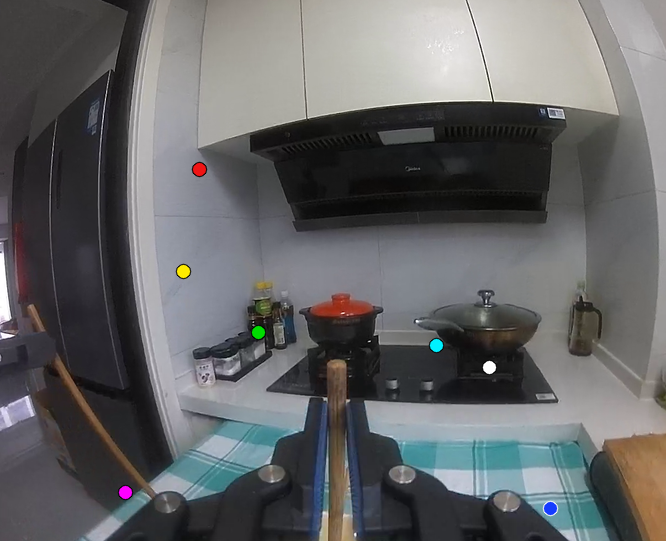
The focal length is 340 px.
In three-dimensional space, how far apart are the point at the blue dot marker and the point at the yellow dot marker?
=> About 1043 millimeters.
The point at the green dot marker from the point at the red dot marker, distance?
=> About 588 millimeters.
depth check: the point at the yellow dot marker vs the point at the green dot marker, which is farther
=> The point at the green dot marker.
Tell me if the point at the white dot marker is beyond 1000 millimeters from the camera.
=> No.
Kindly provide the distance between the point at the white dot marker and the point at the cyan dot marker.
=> About 322 millimeters.
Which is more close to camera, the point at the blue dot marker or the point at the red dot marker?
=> The point at the blue dot marker.
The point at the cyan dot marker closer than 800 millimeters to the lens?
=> No.
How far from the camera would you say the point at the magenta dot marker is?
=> About 952 millimeters.
